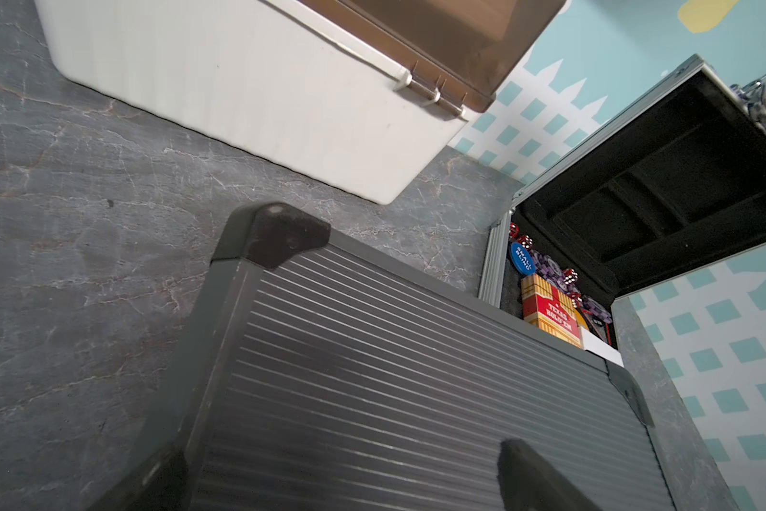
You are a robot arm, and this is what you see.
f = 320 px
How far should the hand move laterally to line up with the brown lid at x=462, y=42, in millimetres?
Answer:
85 mm to the right.
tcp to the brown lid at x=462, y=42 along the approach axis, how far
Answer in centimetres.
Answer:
About 20.5 cm.
